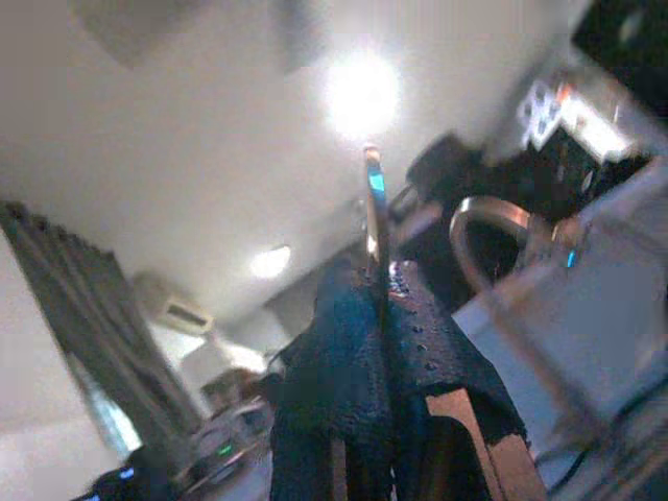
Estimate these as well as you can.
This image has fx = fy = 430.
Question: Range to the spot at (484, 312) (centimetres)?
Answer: 55.7 cm

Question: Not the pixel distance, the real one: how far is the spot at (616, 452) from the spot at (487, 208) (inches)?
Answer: 13.1 in

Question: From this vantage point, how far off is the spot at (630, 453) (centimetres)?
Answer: 46.9 cm

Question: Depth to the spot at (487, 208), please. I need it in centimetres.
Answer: 41.4 cm

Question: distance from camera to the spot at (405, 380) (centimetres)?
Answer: 6.3 cm

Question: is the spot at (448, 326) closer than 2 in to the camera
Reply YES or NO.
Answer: NO

